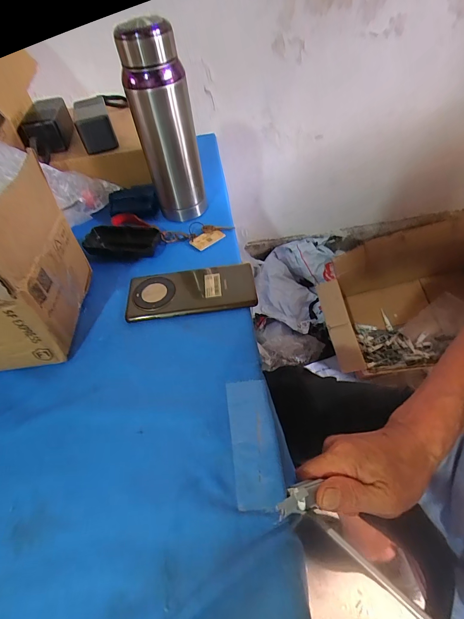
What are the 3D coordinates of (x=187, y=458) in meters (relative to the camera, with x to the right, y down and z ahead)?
(-0.040, 0.134, 0.282)

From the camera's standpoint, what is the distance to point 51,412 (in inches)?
12.70

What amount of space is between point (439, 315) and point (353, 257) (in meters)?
0.33

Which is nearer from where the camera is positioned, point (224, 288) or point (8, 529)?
point (8, 529)

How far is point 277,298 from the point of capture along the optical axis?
3.165ft

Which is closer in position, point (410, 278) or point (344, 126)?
point (344, 126)

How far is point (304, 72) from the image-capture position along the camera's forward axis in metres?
0.67

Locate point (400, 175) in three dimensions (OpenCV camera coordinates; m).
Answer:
(0.464, -0.370, 0.864)

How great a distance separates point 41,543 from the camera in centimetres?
25.1

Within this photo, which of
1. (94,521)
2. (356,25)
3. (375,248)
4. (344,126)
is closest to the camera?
(94,521)

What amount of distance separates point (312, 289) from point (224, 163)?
48.0 cm

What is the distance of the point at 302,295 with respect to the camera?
3.206 feet

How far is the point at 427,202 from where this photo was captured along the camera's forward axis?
37.24 inches

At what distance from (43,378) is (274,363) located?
2.355 ft

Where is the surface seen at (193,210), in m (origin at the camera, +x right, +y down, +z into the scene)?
(-0.062, -0.158, 0.500)

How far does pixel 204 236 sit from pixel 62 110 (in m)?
0.40

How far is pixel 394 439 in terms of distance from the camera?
295 millimetres

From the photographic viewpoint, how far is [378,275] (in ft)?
3.02

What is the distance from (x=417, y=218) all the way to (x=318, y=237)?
31.9cm

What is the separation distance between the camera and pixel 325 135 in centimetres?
76.1

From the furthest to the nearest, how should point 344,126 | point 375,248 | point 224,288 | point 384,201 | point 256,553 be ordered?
point 384,201
point 375,248
point 344,126
point 224,288
point 256,553

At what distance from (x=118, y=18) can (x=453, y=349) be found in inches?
20.38

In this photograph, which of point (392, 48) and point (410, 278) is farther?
point (410, 278)
